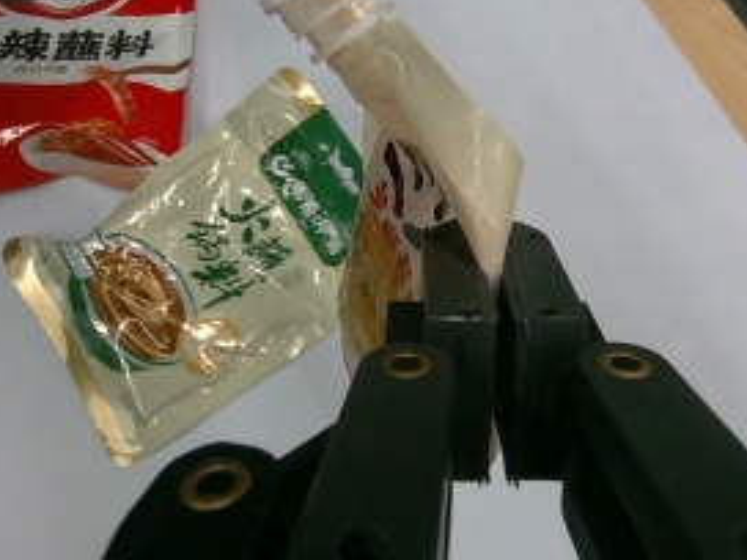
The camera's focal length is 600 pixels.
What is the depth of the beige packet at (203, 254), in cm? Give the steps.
Physical span ≈ 12.1 cm
Edges: (151, 172), (275, 369)
Apparent span = √((275 − 151)² + (369 − 172)²) = 233 px
Distance = focal length × physical span / apparent span = 600 × 12.1 / 233 = 31.2 cm
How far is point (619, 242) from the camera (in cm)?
35.5
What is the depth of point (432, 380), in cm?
6.5
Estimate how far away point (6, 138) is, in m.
0.299
